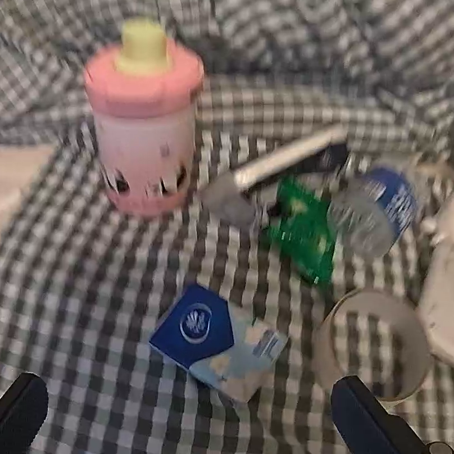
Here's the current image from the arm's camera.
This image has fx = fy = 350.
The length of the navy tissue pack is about 7.4 centimeters.
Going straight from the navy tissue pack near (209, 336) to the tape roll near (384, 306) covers 13.3 centimeters.
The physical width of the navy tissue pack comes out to 5.2 centimeters.
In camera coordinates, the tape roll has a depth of 22.4 centimeters.
